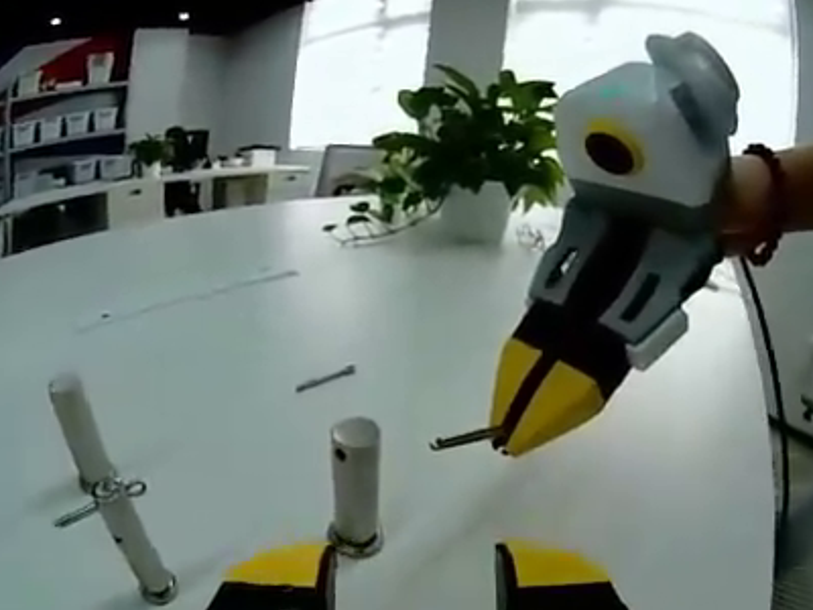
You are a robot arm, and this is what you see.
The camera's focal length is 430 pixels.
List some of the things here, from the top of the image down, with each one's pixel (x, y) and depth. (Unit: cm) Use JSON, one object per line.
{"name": "white storage bin", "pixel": [100, 66], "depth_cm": 309.2}
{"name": "white storage bin", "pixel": [104, 118], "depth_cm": 342.2}
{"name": "white storage bin", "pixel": [76, 123], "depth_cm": 317.3}
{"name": "green potted plant", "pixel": [151, 151], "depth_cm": 257.3}
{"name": "green potted plant", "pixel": [474, 153], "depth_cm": 70.7}
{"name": "mesh office chair", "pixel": [340, 163], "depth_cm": 203.3}
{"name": "white storage bin", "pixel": [110, 167], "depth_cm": 367.8}
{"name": "white cylindrical post", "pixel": [70, 401], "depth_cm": 16.1}
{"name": "white cylindrical post", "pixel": [354, 529], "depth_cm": 17.6}

